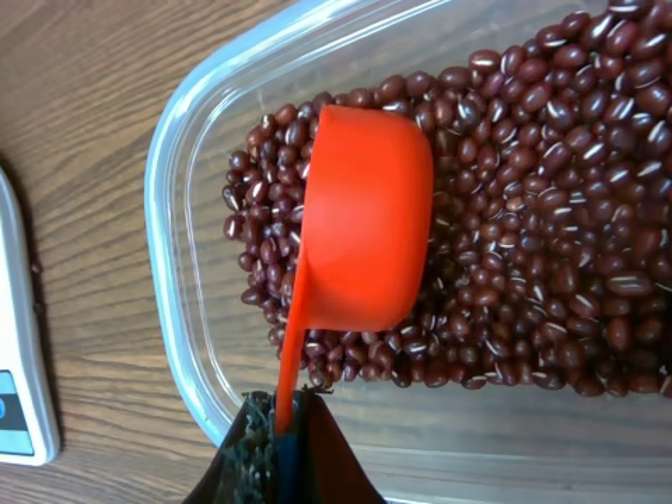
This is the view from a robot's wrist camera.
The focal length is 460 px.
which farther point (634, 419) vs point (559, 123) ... Point (634, 419).
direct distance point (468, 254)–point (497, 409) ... 62mm.
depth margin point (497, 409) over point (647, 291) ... 48mm.
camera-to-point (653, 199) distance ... 111mm.
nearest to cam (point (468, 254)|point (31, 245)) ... Point (468, 254).
